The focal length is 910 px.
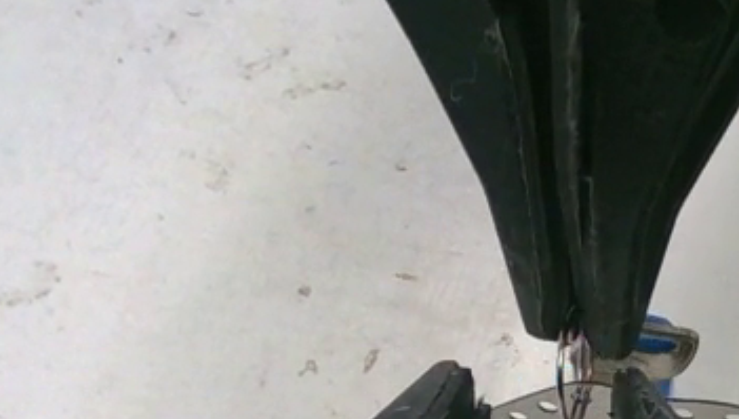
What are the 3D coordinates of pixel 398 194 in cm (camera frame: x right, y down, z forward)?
(1.5, -0.6, 42.2)

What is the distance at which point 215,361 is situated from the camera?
14.87 inches

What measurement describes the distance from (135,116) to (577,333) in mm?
353

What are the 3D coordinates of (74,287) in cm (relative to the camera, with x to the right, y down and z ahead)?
(-11.8, 3.3, 40.9)

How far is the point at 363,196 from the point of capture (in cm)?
42.4

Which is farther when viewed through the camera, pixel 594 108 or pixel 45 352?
pixel 45 352

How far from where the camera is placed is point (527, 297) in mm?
150

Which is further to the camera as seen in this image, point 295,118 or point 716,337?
point 295,118

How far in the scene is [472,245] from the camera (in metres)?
0.40

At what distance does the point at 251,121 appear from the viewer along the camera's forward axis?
461 millimetres

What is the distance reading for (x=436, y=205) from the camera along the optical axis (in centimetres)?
41.6

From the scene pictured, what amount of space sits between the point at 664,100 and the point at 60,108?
0.41 m

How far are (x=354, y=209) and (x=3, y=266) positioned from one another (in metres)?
0.15

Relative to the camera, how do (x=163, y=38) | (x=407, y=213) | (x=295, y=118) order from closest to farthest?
(x=407, y=213) → (x=295, y=118) → (x=163, y=38)

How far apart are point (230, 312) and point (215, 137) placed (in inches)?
3.94

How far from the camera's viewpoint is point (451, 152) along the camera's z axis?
0.43 metres

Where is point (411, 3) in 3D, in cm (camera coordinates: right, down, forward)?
(0.6, -2.5, 11.4)

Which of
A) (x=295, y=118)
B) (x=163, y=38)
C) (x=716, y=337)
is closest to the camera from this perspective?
(x=716, y=337)

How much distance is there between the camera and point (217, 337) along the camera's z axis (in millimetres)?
385

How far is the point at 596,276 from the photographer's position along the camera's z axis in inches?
5.44

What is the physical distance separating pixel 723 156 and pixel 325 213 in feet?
0.62

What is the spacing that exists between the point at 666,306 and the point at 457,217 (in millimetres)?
101
